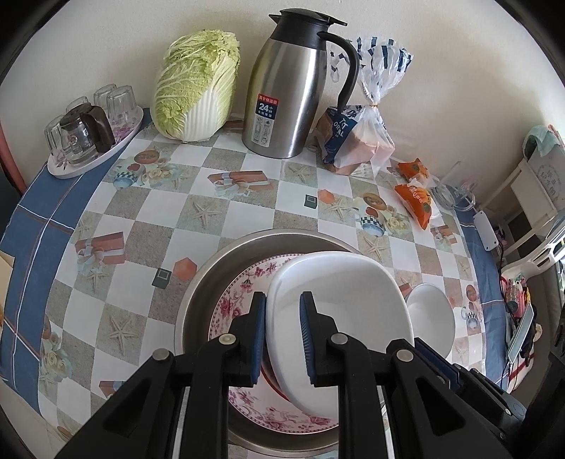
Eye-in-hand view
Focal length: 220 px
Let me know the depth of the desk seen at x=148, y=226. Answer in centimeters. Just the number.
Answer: 25.4
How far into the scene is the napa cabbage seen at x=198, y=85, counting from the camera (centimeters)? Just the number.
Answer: 23.4
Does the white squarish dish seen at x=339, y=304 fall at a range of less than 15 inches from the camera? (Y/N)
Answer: Y.
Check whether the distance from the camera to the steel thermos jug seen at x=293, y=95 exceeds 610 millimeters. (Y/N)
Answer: N.
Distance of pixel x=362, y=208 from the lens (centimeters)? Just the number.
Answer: 35.1
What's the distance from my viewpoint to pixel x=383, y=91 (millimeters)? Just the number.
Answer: 257
